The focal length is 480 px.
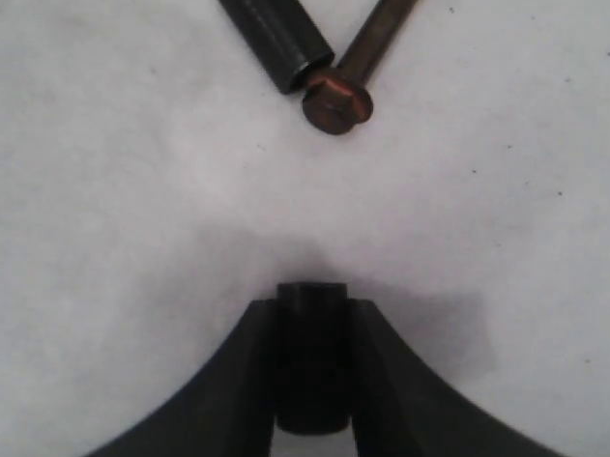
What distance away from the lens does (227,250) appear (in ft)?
0.42

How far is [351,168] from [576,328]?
84mm

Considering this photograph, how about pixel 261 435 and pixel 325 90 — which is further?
pixel 325 90

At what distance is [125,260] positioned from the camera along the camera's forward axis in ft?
0.40

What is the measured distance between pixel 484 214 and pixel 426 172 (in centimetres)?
2.2

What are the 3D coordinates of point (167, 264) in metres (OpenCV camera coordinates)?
(-0.035, 0.009, 0.124)

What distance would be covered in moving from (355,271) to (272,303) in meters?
0.03

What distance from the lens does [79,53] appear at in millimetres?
123

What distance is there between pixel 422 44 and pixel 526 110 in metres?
0.04

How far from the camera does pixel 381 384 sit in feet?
0.27

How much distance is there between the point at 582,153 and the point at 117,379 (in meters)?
0.15

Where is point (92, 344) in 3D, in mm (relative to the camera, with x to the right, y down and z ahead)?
(-52, 28, 119)

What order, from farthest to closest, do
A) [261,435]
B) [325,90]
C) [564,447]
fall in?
[564,447]
[325,90]
[261,435]

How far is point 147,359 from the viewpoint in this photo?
122 millimetres

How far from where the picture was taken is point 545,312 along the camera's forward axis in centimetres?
14.5

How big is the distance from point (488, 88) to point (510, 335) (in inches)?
2.93

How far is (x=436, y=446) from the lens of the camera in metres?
0.06

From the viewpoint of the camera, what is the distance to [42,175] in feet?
0.39

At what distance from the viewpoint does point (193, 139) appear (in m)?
0.13

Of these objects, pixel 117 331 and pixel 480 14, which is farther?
pixel 480 14

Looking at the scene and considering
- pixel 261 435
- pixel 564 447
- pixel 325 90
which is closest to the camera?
pixel 261 435

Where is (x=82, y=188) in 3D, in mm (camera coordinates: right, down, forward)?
(-56, -10, 121)

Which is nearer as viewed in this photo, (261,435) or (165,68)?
(261,435)
